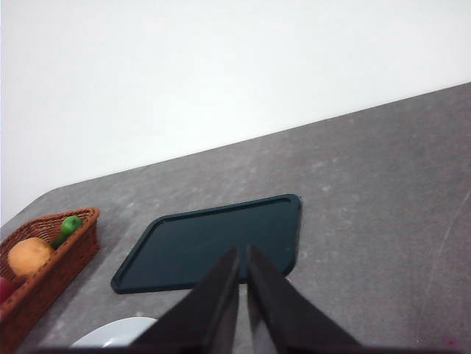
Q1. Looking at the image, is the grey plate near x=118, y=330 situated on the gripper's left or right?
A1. Left.

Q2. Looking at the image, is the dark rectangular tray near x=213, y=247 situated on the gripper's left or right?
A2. Left.

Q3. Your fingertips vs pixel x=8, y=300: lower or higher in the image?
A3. Higher.

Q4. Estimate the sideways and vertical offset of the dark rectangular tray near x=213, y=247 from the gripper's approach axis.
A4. 3.9 cm left, 18.9 cm down.

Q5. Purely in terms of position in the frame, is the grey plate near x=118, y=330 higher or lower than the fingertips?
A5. Lower.

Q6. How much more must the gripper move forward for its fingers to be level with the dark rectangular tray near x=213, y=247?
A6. ~29.3 cm.

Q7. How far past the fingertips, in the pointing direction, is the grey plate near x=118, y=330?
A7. ~18.6 cm.

